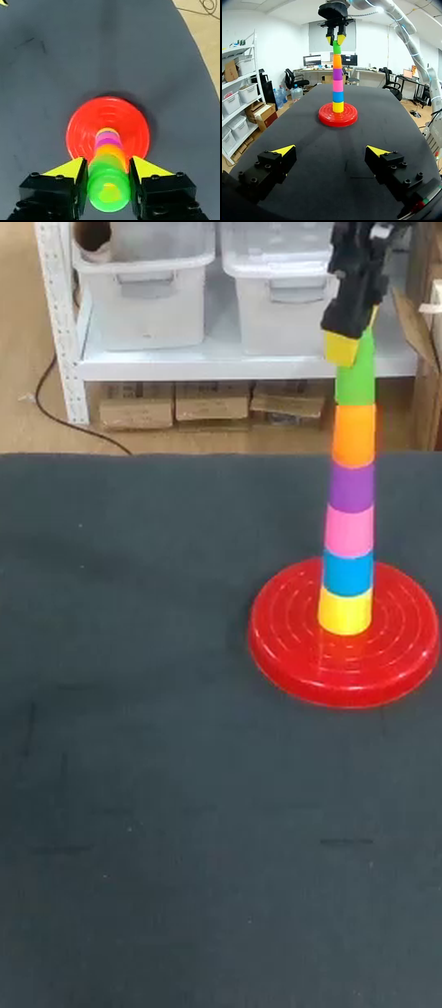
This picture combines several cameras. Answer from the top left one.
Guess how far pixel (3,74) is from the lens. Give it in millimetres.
Roughly 403mm.
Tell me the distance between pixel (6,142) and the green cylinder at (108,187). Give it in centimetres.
That's roughly 38.4cm.
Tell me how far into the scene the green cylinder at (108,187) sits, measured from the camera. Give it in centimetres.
11.0cm from the camera.
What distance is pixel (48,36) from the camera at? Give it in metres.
It's roughly 0.401m from the lens.
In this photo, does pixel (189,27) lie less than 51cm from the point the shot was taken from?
No
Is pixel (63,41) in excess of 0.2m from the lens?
Yes
